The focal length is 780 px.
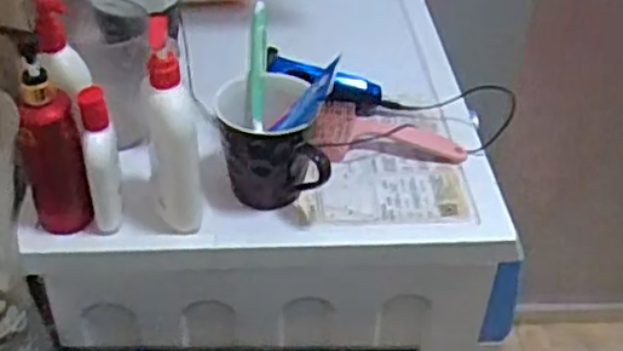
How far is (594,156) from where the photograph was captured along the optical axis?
1601 millimetres

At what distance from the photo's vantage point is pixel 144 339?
76.6cm

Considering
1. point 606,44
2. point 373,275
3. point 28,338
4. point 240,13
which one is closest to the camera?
point 28,338

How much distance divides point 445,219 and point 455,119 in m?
0.163

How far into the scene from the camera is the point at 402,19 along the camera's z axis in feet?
3.746

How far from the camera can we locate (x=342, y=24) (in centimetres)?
111.6

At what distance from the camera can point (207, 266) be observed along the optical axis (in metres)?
0.723

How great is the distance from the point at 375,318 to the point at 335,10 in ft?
1.598

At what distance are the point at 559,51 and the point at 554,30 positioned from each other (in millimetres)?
51

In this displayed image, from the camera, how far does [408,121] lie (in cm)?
87.9

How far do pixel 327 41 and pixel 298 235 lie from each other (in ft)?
1.496

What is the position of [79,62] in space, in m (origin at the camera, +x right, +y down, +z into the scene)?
(-0.208, -0.102, 0.696)

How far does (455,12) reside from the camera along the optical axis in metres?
1.417

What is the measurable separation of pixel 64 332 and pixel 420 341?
35.8cm

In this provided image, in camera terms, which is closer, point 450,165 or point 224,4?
point 450,165

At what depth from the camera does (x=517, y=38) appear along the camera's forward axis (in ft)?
4.844

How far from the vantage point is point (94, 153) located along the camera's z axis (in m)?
0.673

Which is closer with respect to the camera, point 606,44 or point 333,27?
point 333,27

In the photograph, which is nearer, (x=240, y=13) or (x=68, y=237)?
(x=68, y=237)

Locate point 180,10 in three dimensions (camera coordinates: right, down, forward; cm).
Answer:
(-15.8, -20.0, 94.1)

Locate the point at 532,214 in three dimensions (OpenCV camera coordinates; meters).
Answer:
(0.454, 0.081, 1.615)

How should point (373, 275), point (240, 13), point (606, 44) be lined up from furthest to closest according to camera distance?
point (606, 44)
point (240, 13)
point (373, 275)

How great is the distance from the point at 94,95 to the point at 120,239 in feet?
0.452
